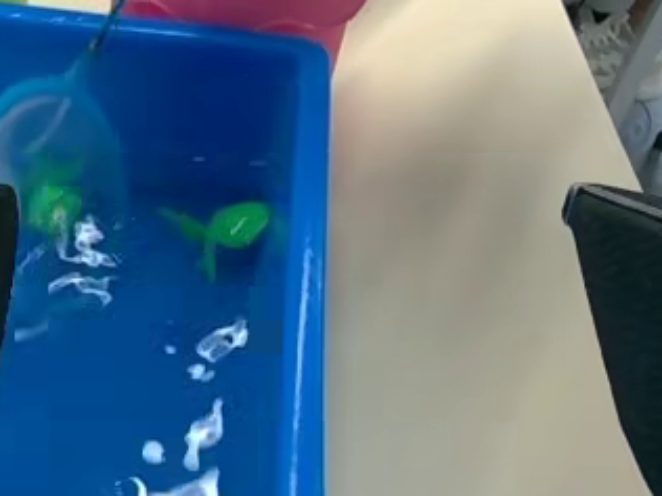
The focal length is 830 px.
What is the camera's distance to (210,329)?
0.265 metres

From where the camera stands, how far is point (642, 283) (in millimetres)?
88

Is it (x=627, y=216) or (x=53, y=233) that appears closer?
(x=627, y=216)

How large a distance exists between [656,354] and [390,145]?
291mm

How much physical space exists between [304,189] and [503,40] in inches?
10.24

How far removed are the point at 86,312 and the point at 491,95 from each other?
240 mm

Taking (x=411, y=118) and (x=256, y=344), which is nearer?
(x=256, y=344)

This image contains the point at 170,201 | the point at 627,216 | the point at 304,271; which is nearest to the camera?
the point at 627,216

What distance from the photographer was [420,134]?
15.02 inches

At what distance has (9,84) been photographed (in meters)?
0.275

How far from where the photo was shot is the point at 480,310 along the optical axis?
0.306m

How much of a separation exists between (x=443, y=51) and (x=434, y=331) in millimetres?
198

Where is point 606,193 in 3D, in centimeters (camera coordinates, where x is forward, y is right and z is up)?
(9.7, 3.1, 0.6)

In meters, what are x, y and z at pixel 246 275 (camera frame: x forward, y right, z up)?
(0.285, -0.030, -0.010)

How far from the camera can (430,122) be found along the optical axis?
0.392 metres

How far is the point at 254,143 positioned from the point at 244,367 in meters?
0.081

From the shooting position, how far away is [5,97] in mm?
273

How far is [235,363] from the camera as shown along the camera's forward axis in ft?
0.849

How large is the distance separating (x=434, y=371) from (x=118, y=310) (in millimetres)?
106

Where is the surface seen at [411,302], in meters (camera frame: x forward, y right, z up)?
(0.298, 0.027, -0.020)

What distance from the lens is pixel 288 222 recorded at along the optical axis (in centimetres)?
22.9

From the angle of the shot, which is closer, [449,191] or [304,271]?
[304,271]

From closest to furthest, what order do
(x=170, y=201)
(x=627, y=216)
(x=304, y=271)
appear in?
1. (x=627, y=216)
2. (x=304, y=271)
3. (x=170, y=201)
